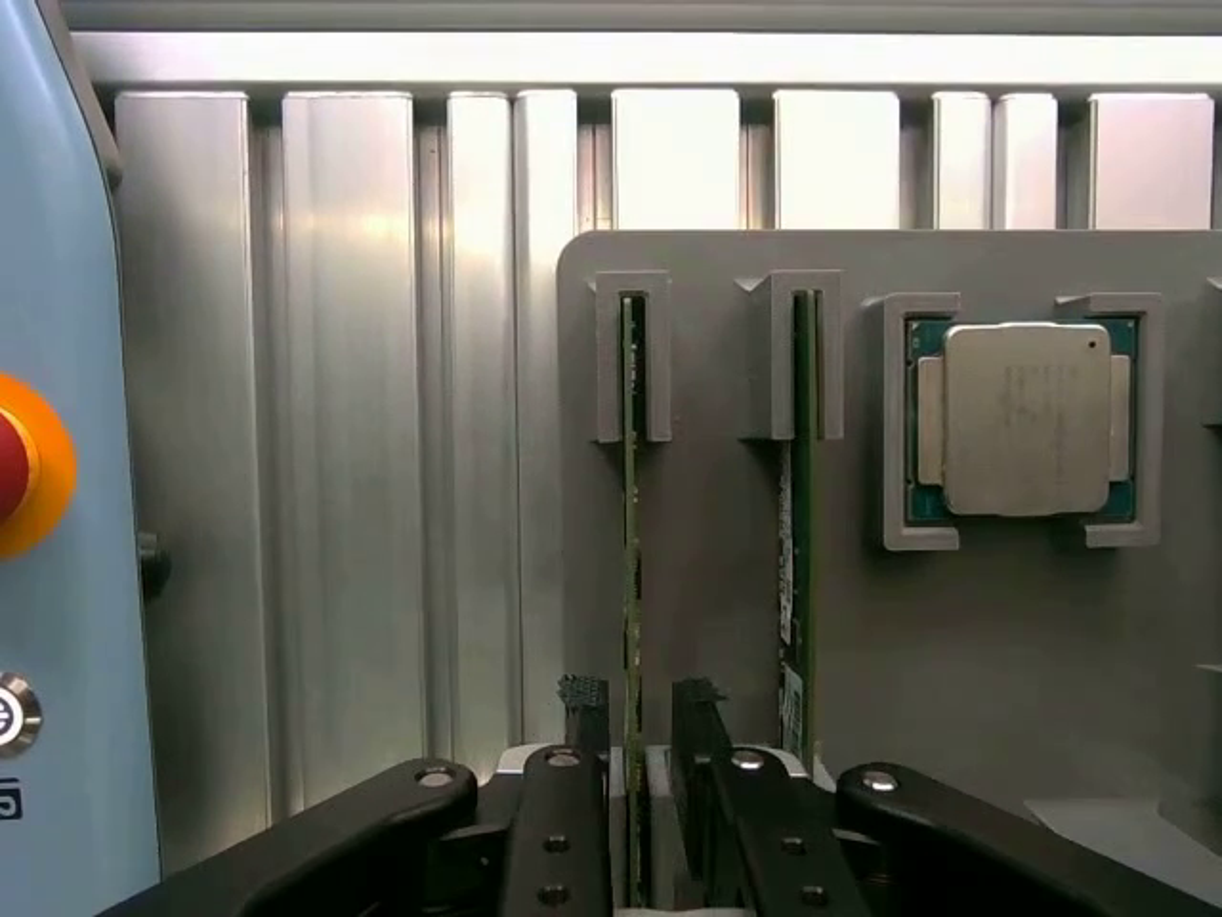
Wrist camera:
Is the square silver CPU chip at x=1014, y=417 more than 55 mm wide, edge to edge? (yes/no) No.
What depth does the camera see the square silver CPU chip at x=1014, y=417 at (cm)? It's 16.7 cm away.
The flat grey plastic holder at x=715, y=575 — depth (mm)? Estimated at 181 mm.
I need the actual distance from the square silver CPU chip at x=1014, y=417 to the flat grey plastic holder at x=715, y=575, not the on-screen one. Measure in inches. I'd say 3.0 in.
